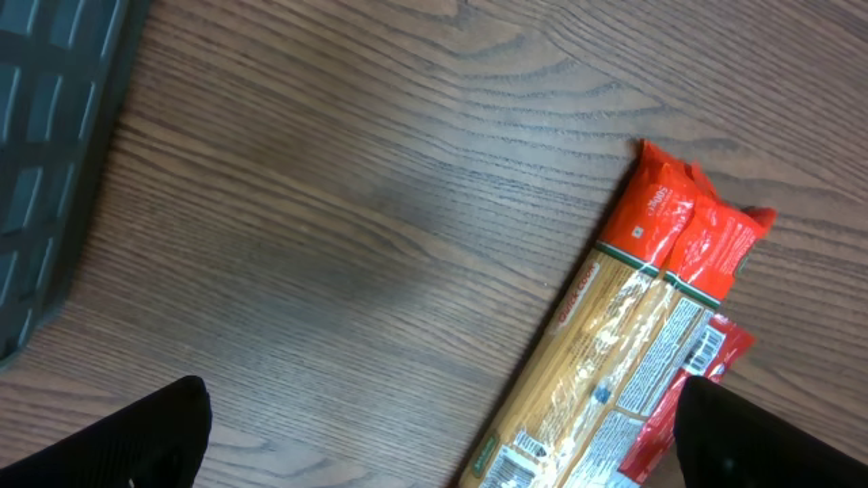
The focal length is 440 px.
Find the left/right offset of the pasta pack located at (612, 339) relative to the tips of the gripper. Answer: Right by 10.2 cm.
if the hand moves 7.1 cm straight ahead, does it still fall short of the pasta pack located at (612, 339) Answer: Yep.
